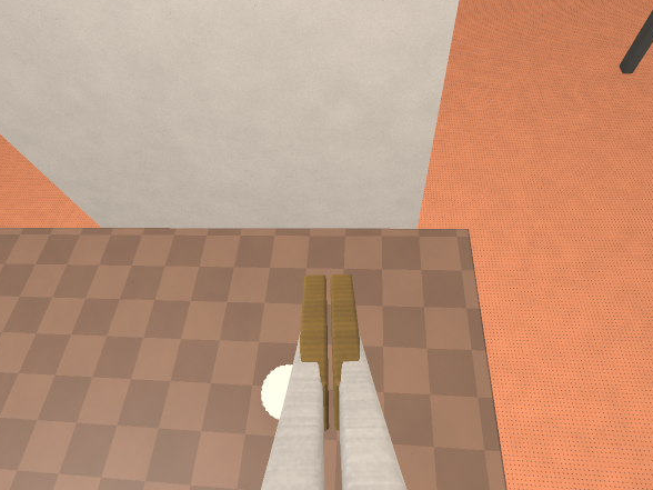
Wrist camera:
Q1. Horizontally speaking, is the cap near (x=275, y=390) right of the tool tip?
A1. No.

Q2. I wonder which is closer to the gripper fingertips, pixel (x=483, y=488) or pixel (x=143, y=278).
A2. Pixel (x=483, y=488).

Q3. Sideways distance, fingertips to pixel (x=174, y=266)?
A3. Left 6.9 inches.

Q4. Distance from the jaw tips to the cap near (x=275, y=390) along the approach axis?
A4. 7.3 inches.

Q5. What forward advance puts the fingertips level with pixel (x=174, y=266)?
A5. 12.6 inches.

